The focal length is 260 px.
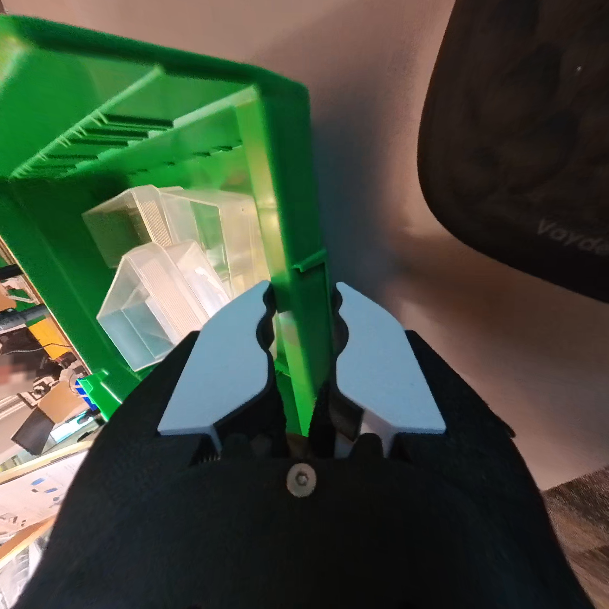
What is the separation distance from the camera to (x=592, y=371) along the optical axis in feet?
0.34

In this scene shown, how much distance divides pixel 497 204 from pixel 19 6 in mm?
425

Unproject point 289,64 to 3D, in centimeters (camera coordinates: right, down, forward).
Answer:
(-0.7, -11.1, 11.8)

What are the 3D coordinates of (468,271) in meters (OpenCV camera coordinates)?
(0.072, -0.014, 0.112)

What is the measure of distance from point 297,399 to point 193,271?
108 mm

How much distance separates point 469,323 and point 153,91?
14.8cm

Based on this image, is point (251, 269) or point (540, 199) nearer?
point (540, 199)

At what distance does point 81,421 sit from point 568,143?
609.6 centimetres

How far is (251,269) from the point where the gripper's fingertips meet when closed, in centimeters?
5.6

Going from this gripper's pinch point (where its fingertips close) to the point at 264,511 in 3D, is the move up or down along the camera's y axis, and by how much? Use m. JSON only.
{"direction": "down", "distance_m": 0.046}

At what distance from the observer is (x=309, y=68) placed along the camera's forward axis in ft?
0.38

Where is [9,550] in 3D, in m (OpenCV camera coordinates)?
(-3.849, 3.200, 3.329)

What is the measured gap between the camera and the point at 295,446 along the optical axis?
0.451 ft

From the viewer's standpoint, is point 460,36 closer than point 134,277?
Yes

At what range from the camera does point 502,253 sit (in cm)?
9.1

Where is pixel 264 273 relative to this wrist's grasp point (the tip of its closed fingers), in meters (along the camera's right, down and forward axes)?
(-0.027, -0.012, 0.035)

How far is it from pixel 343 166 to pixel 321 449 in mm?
143

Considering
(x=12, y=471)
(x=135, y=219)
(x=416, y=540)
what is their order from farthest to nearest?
(x=12, y=471) > (x=135, y=219) > (x=416, y=540)

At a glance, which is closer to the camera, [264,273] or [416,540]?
[416,540]

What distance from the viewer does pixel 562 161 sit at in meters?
0.07

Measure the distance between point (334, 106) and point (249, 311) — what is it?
0.10 m

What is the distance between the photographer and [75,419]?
4.24m

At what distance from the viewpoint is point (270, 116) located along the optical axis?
8.1cm

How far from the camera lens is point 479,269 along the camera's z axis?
110 mm

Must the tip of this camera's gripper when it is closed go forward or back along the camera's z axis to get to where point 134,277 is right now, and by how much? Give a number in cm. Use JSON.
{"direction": "forward", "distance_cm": 4.0}

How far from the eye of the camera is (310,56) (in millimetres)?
112

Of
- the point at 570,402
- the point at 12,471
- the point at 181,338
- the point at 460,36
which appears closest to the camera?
the point at 460,36
